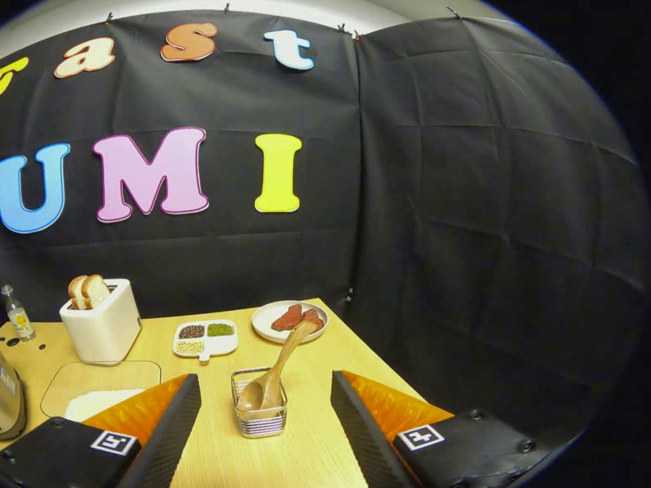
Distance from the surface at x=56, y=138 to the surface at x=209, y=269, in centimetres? around 73.5 cm
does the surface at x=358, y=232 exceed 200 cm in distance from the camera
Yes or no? no
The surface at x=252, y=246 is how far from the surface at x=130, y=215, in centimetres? around 41.5 cm
